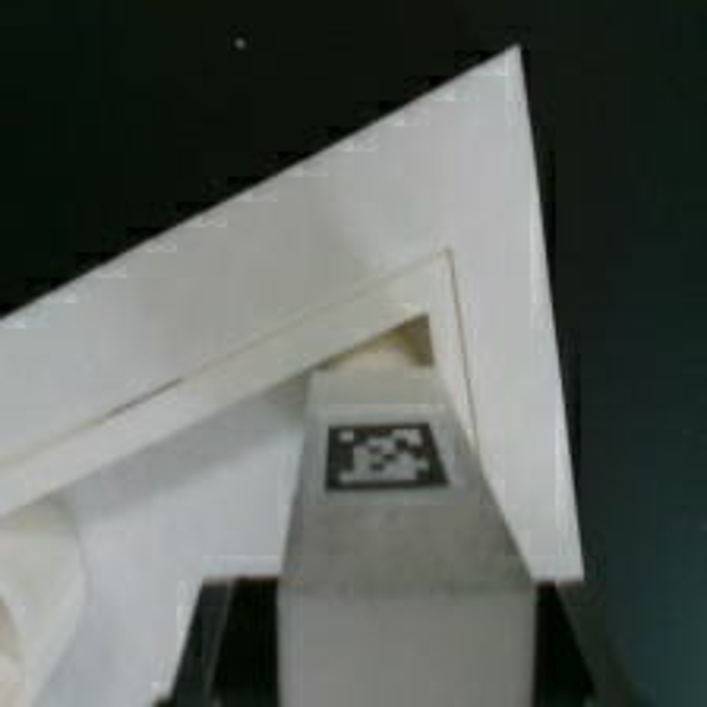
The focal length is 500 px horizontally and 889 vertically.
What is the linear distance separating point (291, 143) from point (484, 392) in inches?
2.63

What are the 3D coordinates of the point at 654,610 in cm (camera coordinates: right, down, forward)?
(9.2, 4.6, 15.6)

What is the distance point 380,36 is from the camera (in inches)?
5.41

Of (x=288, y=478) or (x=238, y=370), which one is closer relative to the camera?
(x=238, y=370)

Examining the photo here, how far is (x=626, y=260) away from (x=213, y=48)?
0.121 meters

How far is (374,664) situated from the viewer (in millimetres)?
62

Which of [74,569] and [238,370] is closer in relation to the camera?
[238,370]

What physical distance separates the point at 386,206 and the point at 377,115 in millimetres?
31

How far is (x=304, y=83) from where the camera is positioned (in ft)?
0.460

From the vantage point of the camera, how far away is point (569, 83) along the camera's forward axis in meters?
0.136

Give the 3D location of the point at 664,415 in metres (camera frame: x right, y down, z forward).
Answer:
(0.090, 0.011, 0.147)

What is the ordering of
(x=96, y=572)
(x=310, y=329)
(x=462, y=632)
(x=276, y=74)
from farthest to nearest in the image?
(x=96, y=572) > (x=276, y=74) > (x=310, y=329) > (x=462, y=632)

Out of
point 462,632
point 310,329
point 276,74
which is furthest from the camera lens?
point 276,74

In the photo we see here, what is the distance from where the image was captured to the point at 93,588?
162 millimetres

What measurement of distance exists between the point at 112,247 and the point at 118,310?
0.033 m

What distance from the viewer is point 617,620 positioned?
15.6 centimetres

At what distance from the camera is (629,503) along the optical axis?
151 millimetres

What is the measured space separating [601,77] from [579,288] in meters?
0.033

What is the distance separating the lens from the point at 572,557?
123mm

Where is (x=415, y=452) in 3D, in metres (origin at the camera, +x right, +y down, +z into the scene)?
(0.009, 0.010, 0.084)

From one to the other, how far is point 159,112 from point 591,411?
13.5cm

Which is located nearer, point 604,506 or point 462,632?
point 462,632

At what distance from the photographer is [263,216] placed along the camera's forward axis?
11.7 cm
